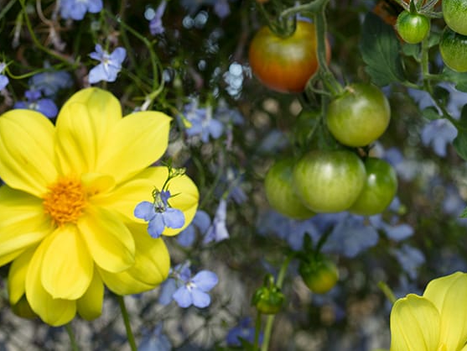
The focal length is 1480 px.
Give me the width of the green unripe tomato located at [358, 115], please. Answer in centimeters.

2.6 centimeters

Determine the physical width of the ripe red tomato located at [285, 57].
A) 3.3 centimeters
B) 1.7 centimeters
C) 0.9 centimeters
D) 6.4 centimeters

A

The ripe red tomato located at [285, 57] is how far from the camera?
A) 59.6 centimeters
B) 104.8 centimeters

A

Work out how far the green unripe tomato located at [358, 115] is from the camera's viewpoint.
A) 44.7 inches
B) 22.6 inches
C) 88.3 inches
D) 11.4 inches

B

